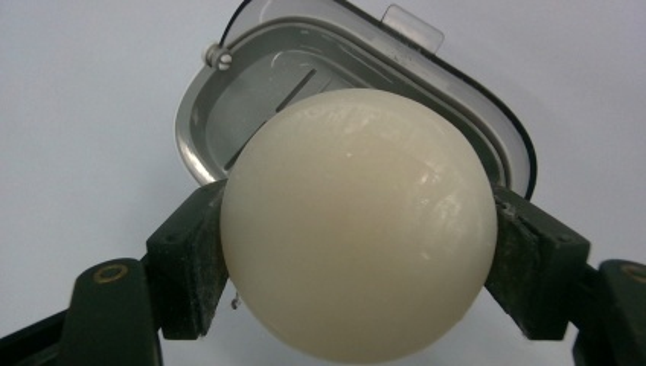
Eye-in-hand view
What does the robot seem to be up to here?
It seems to be holding a smooth, pale round object between its jaws, above or near an open grey container.

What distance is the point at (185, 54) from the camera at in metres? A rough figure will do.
Roughly 0.19 m

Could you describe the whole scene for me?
Two dark gripper jaws are on either side of a smooth, cream-coloured round object. Behind it is a grey container with rounded corners and a clear lid that appears to be open. Everything is set against a plain, pale surface.

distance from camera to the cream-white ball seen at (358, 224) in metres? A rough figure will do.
Roughly 0.07 m

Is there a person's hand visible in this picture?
No, only the gripper's dark jaws.

